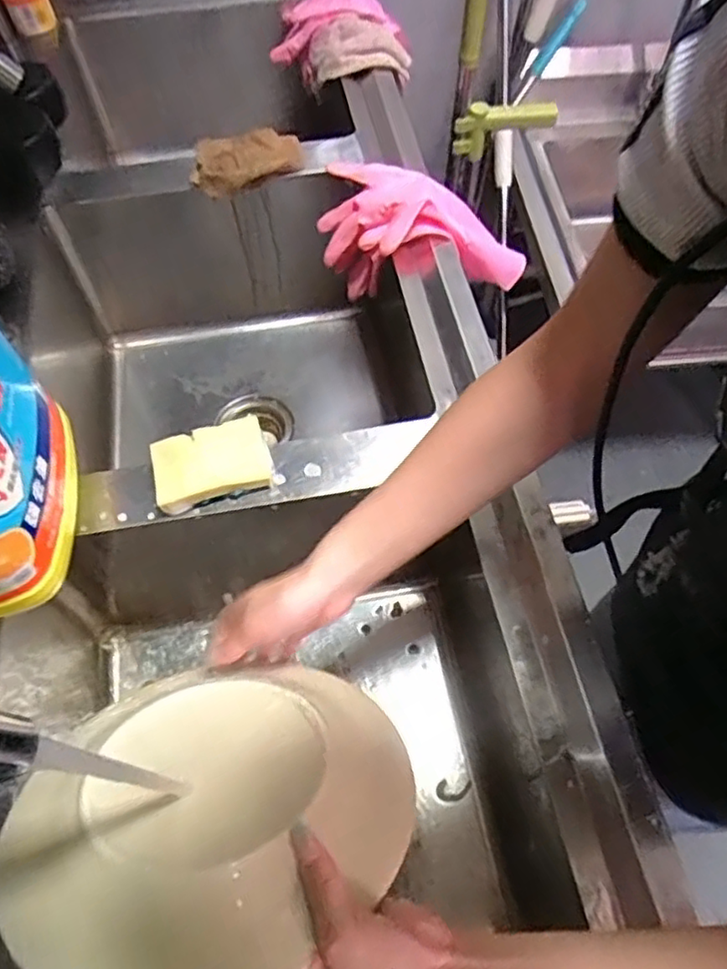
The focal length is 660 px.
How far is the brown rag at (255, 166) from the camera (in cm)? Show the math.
Edge pixels: (191, 175), (304, 153)
True size ≈ 14.7 cm
Size in the image = √((304 - 191)² + (175 - 153)²) = 115 px
Distance from the camera = focal length · true size / size in the image = 660 · 14.7 / 115 = 84.4 cm
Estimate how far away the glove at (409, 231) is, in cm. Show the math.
Edge pixels: (323, 258), (525, 258)
True size ≈ 25.0 cm
Size in the image = 525 - 323 = 202 px
Distance from the camera = focal length · true size / size in the image = 660 · 25.0 / 202 = 81.7 cm
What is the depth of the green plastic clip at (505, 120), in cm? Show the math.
Edge pixels: (452, 152), (556, 104)
True size ≈ 16.0 cm
Size in the image = √((556 - 452)² + (152 - 104)²) = 115 px
Distance from the camera = focal length · true size / size in the image = 660 · 16.0 / 115 = 91.8 cm
